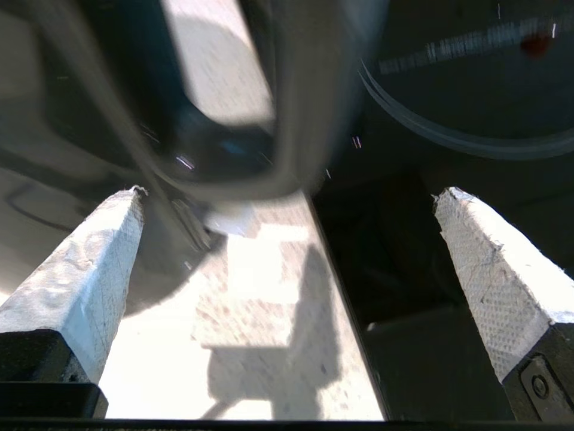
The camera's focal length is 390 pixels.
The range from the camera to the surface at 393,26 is 307mm.
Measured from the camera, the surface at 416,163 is 257mm away.
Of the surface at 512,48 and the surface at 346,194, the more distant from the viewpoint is the surface at 512,48.
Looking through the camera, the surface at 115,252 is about 96mm away.
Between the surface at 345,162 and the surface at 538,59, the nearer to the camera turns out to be the surface at 345,162.
